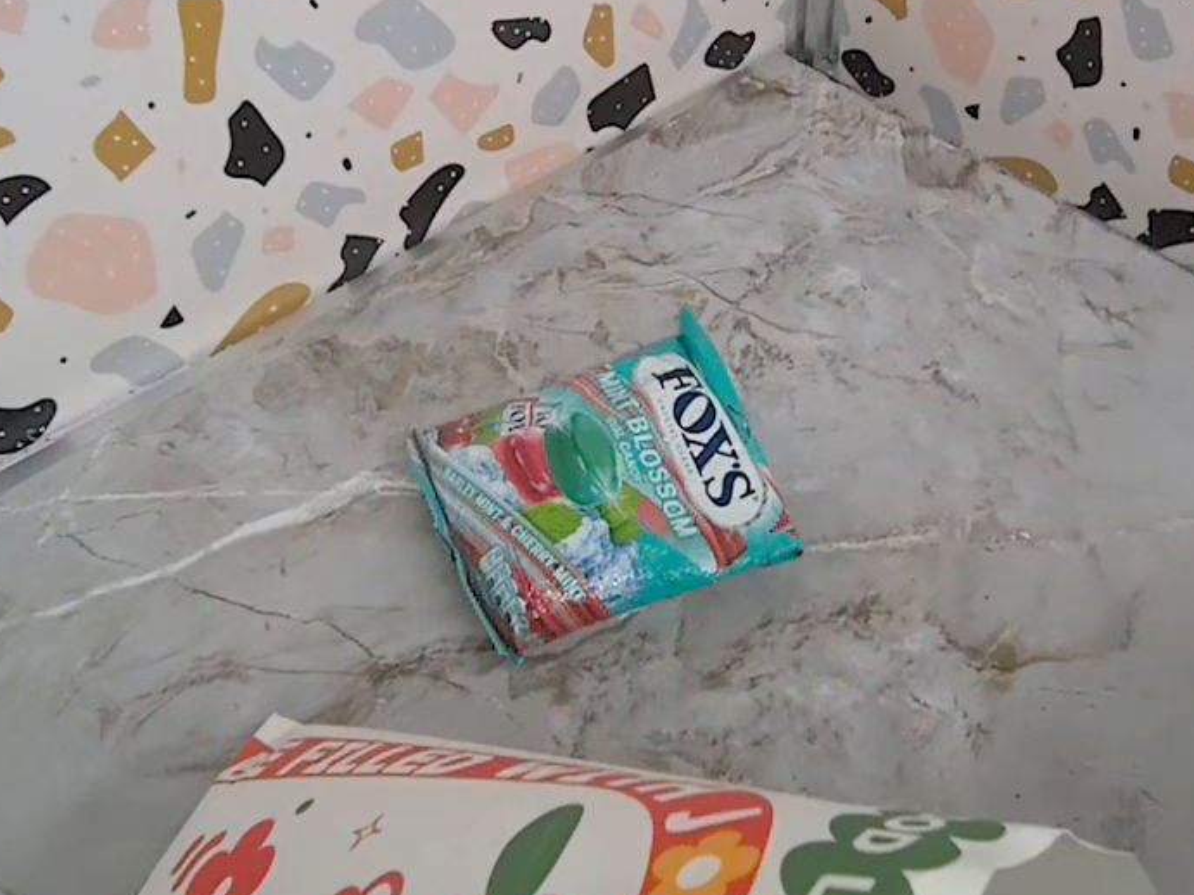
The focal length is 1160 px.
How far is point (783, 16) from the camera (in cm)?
83.8
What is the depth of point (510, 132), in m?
0.708
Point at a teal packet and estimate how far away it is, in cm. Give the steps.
Position in the image: (600, 495)
Endpoints: (457, 561), (750, 430)
Apparent size = sqrt((750 - 457)^2 + (561 - 430)^2) = 321 px
Physical size: about 14.0 cm
Depth = focal length * physical size / apparent size = 1160 * 14.0 / 321 = 50.6 cm
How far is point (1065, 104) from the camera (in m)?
0.740
